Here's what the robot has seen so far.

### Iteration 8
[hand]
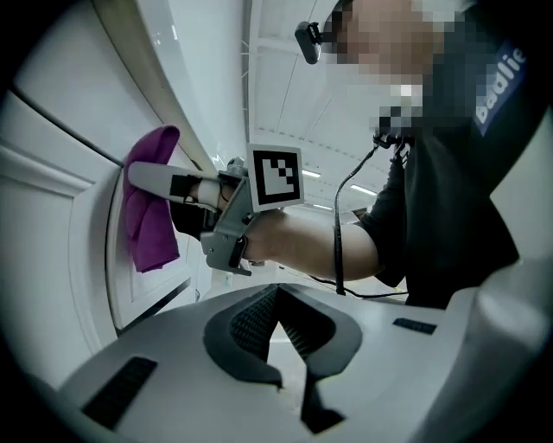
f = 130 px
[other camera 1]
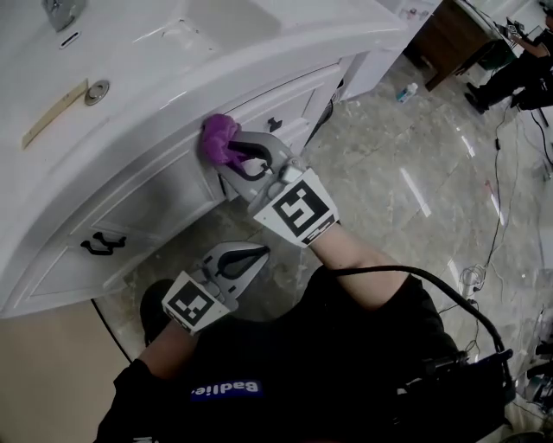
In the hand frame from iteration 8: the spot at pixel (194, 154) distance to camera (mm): 254
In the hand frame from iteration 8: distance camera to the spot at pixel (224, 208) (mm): 117

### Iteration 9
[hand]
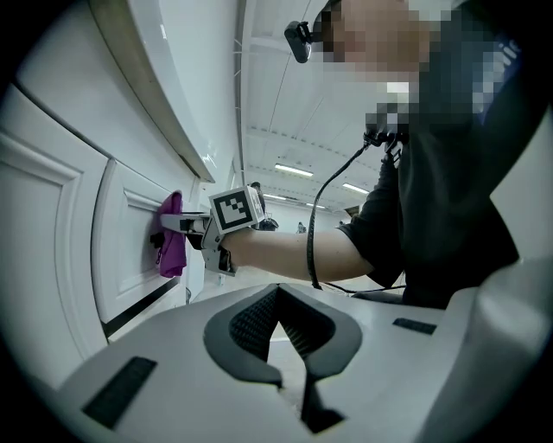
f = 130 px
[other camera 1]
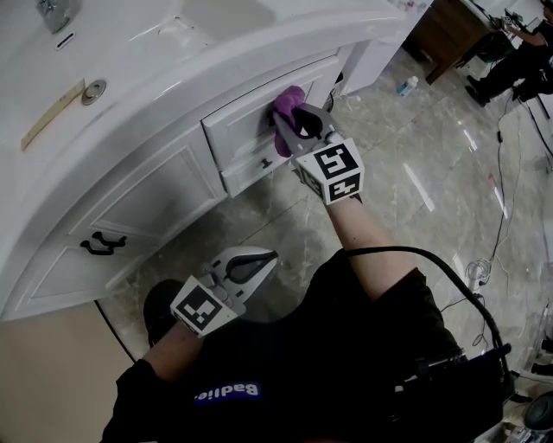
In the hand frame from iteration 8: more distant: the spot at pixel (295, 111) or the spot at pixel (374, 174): spot at pixel (374, 174)
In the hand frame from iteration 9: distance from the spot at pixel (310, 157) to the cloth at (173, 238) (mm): 3930
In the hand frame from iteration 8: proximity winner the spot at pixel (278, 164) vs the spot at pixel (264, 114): spot at pixel (278, 164)
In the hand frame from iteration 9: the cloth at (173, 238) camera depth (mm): 218
